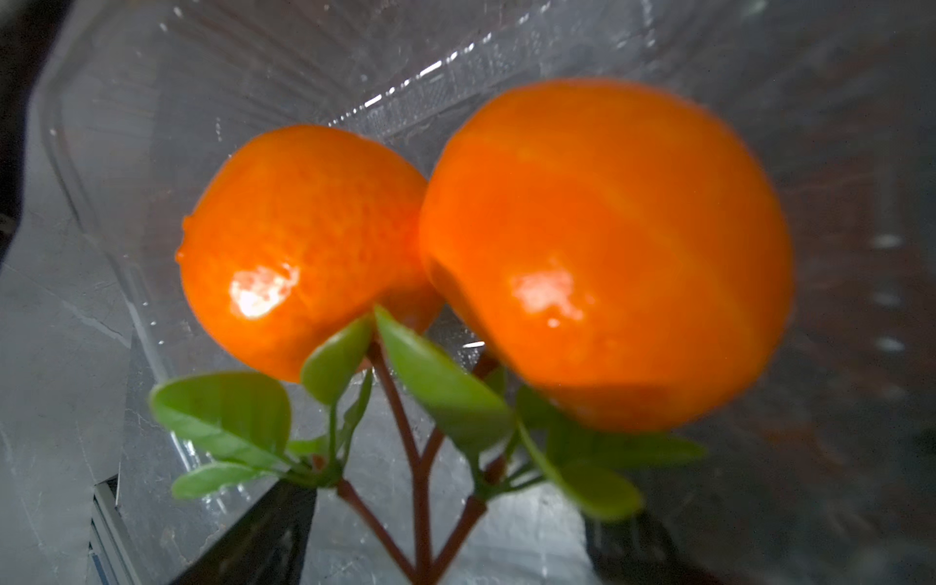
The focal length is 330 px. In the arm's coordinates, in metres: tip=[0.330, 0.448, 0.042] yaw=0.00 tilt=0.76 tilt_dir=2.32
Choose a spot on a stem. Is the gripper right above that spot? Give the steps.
Stem: pixel (476, 506)
Spot straight below the gripper: (493, 449)
Error right in the picture ≈ 0.011 m (as if seen from straight overhead; perspective puts the point's pixel left of the landing spot)
Error up in the picture ≈ -0.001 m
Picture right, in the arm's axes = (cos(yaw), sin(yaw)) = (cos(0.00), sin(0.00)) = (1.000, 0.000)
Picture up, in the arm's axes = (-sin(yaw), cos(yaw)) = (0.000, 1.000)
Move = error right · picture right + error up · picture up = 0.011 · (1.000, 0.000) + (-0.001) · (0.000, 1.000) = (0.011, -0.001) m
Target = tip + move = (0.330, 0.448) + (0.011, -0.001) = (0.341, 0.447) m
Length of the move = √(0.011² + (-0.001)²) = 0.011 m
Lined up (within 0.02 m)? 0.011 < 0.02, so yes
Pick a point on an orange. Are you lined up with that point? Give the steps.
Orange: pixel (606, 238)
Spot straight below the gripper: (493, 449)
Error right in the picture ≈ 0.045 m
Error up in the picture ≈ 0.056 m
Picture right, in the arm's axes = (cos(yaw), sin(yaw)) = (cos(0.00), sin(0.00)) = (1.000, 0.000)
Picture up, in the arm's axes = (-sin(yaw), cos(yaw)) = (0.000, 1.000)
Move = error right · picture right + error up · picture up = 0.045 · (1.000, 0.000) + 0.056 · (0.000, 1.000) = (0.045, 0.056) m
Target = tip + move = (0.330, 0.448) + (0.045, 0.056) = (0.375, 0.504) m
Length of the move = √(0.045² + 0.056²) = 0.072 m
Lined up (within 0.02 m)? 0.072 ≥ 0.02, so no
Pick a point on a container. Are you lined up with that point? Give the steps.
Container: pixel (807, 502)
Spot straight below the gripper: (493, 449)
Error right in the picture ≈ 0.080 m
Error up in the picture ≈ 0.004 m
Picture right, in the arm's axes = (cos(yaw), sin(yaw)) = (cos(0.00), sin(0.00)) = (1.000, 0.000)
Picture up, in the arm's axes = (-sin(yaw), cos(yaw)) = (0.000, 1.000)
Move = error right · picture right + error up · picture up = 0.080 · (1.000, 0.000) + 0.004 · (0.000, 1.000) = (0.080, 0.004) m
Target = tip + move = (0.330, 0.448) + (0.080, 0.004) = (0.410, 0.452) m
Length of the move = √(0.080² + 0.004²) = 0.080 m
Lined up (within 0.02 m)? 0.080 ≥ 0.02, so no
